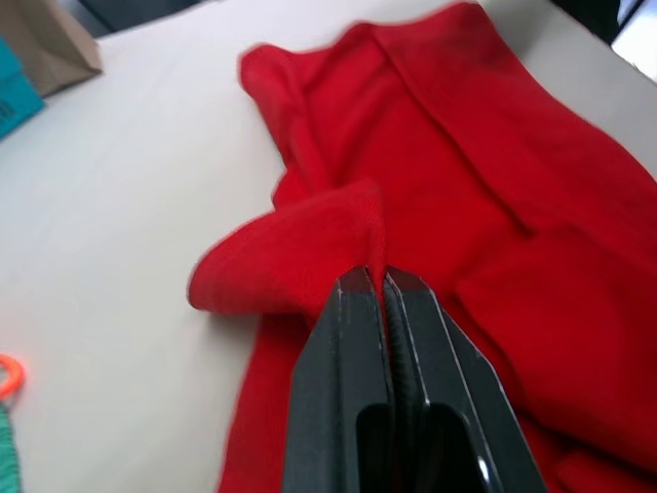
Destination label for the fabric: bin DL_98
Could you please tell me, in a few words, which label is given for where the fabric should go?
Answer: Bin DL_98.
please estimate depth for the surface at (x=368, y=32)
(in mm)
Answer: Roughly 257 mm from the viewpoint.
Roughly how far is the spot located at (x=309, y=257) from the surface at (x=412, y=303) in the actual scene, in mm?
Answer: Somewhere around 45 mm.
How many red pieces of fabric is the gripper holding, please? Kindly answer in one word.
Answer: One
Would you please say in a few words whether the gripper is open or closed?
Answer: Closed, pinching some fabric.
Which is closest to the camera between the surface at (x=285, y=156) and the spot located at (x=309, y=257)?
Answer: The spot located at (x=309, y=257), it seems.
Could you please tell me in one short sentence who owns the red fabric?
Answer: I'm sorry, but the photo can't tell me who owns it.
